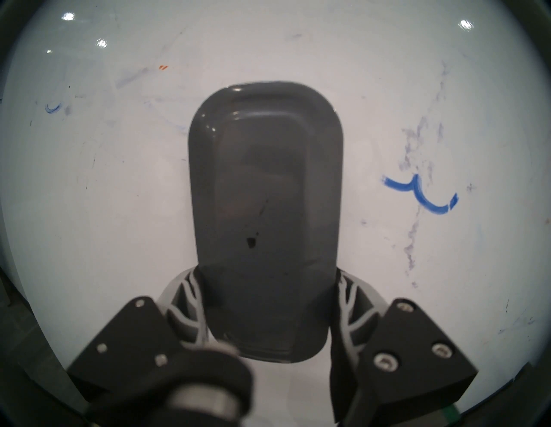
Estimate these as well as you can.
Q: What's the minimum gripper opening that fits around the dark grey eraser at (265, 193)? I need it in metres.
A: 0.060 m
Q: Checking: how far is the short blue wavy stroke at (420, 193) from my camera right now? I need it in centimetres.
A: 8.9 cm
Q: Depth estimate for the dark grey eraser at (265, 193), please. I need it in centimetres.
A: 7.7 cm
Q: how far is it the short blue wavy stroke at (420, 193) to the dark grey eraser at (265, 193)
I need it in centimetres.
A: 7.1 cm
